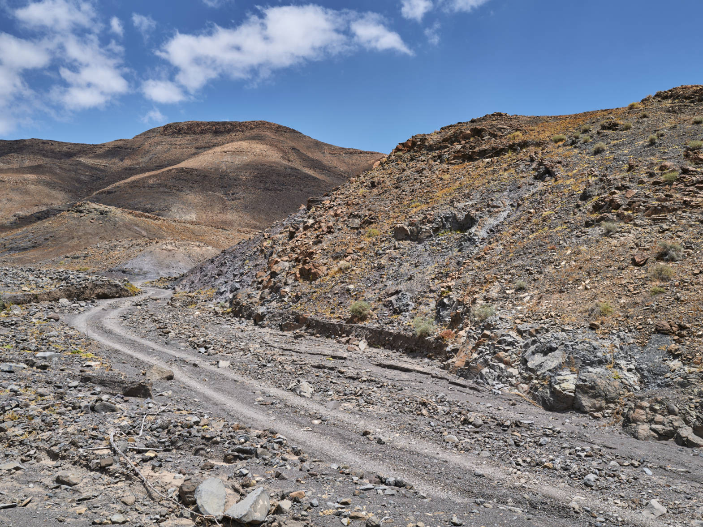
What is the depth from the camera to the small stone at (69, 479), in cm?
553.1
